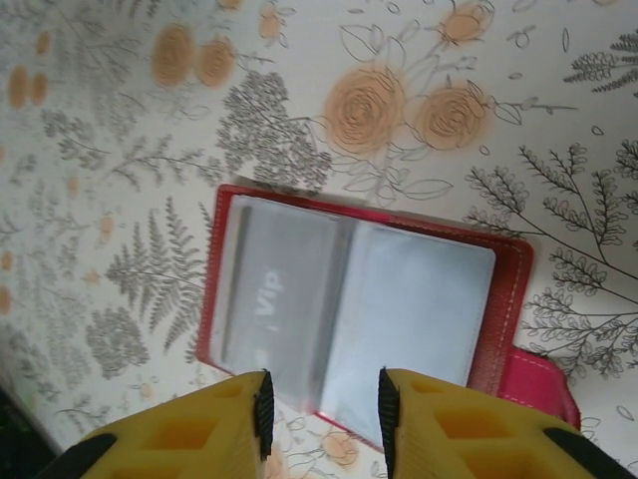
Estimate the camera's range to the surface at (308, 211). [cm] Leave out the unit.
18.2
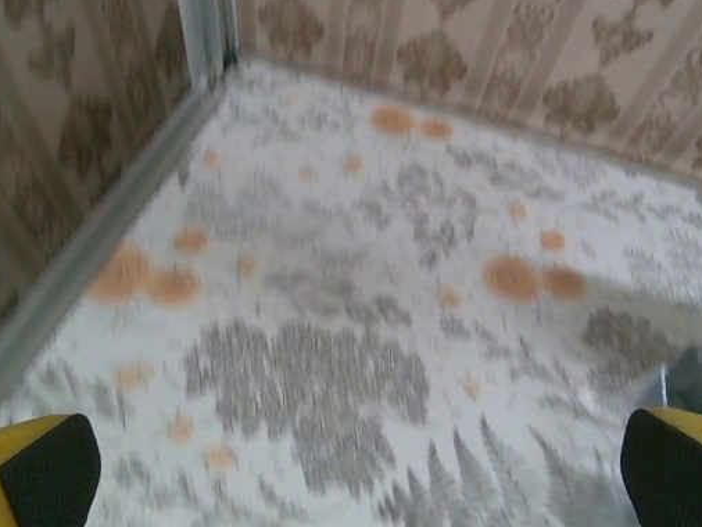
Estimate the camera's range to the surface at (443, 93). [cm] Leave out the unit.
52.2
